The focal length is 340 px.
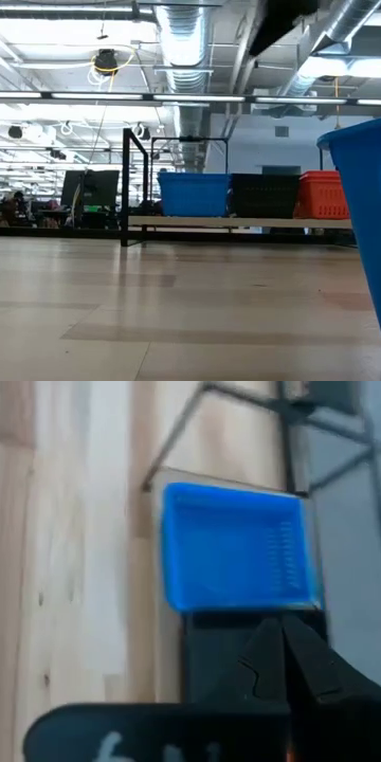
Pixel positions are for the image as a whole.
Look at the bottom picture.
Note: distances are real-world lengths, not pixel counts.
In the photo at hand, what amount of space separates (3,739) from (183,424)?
401 millimetres

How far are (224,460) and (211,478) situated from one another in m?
0.040

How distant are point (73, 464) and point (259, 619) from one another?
263 mm

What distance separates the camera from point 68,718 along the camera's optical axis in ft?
0.118

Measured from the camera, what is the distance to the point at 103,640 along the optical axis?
37.0cm

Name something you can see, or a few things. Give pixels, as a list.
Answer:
- black basket (214, 662)

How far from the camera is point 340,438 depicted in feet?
6.314

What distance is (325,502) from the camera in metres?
1.754

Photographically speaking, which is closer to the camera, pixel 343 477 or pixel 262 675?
pixel 262 675

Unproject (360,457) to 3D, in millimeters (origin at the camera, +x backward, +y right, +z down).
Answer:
(-1953, 1030, -694)

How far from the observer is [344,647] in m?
1.580

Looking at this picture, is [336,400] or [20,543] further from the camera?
[336,400]

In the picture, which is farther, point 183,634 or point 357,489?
point 357,489

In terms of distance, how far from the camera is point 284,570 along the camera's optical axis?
1.248 feet

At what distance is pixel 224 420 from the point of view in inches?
19.29

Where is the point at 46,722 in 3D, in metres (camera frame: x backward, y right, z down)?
(-0.037, -0.014, 0.015)

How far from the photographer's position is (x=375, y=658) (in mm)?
1646

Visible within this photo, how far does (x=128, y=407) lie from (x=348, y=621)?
1.543m
